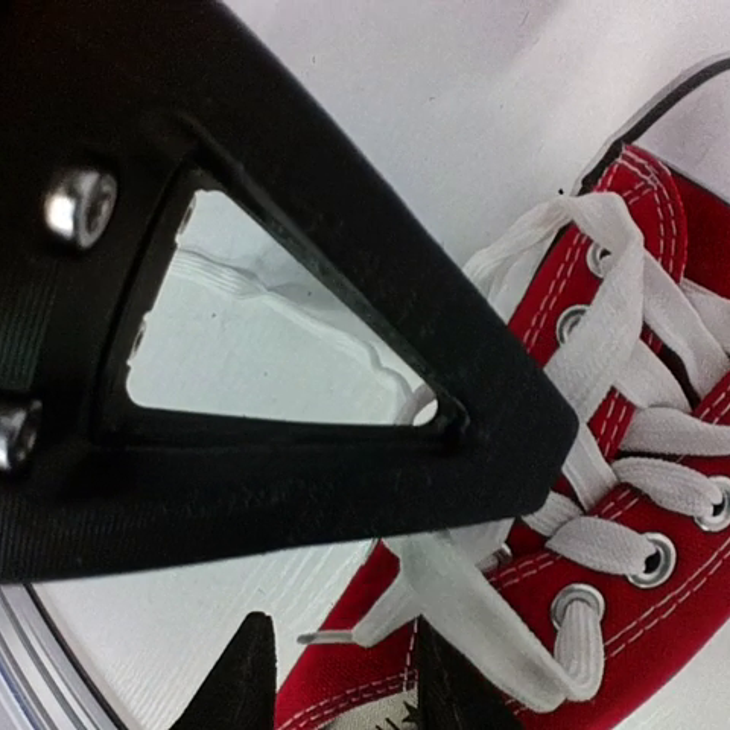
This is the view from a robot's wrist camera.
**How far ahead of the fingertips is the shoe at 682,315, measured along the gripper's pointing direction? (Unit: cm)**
1.6 centimetres

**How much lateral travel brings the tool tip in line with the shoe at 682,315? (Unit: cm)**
right by 5.9 centimetres

